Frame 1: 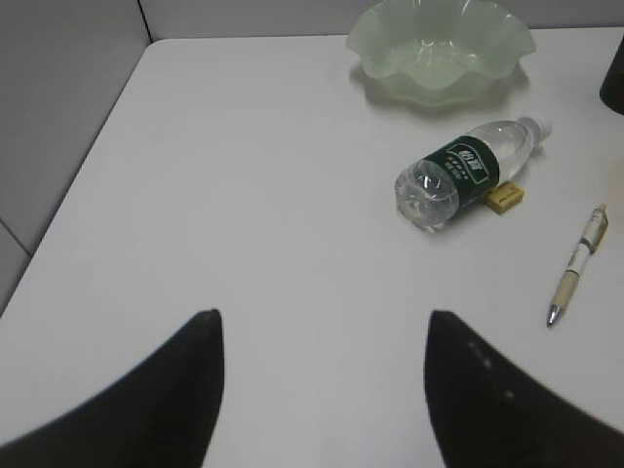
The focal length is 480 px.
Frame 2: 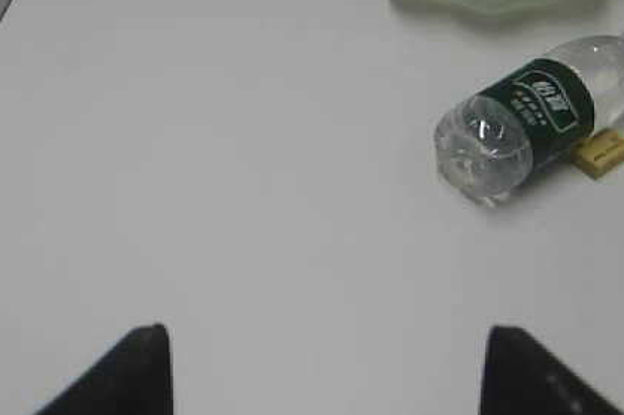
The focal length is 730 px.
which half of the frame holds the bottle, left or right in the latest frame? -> right
